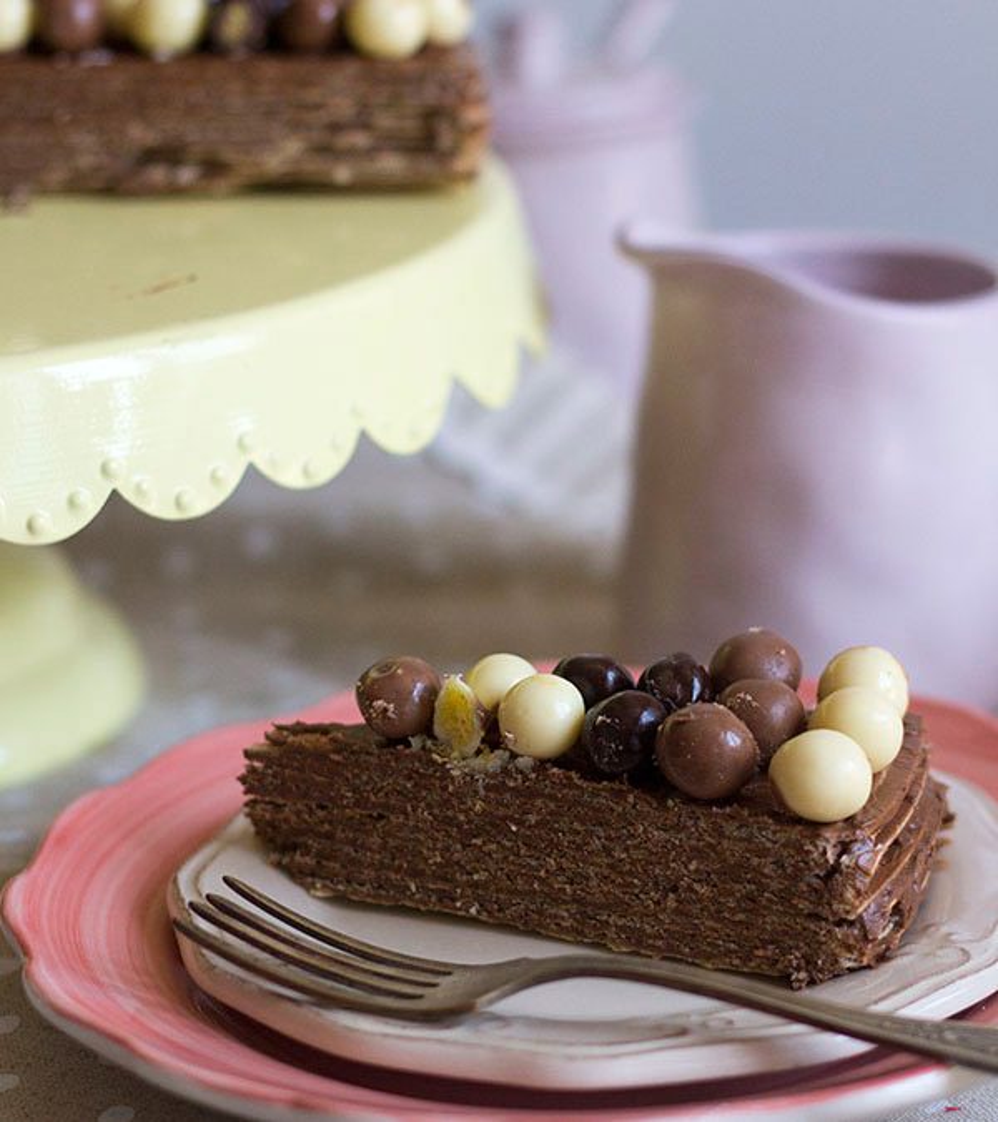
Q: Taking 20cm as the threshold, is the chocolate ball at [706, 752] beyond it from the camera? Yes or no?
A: yes
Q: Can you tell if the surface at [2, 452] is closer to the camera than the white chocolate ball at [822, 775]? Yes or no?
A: no
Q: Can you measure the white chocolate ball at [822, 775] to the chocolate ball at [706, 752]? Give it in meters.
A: 0.017m
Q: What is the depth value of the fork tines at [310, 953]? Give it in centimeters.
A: 39.5cm
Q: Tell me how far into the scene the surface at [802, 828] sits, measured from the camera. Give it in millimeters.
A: 391mm
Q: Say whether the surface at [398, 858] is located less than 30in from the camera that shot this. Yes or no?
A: yes
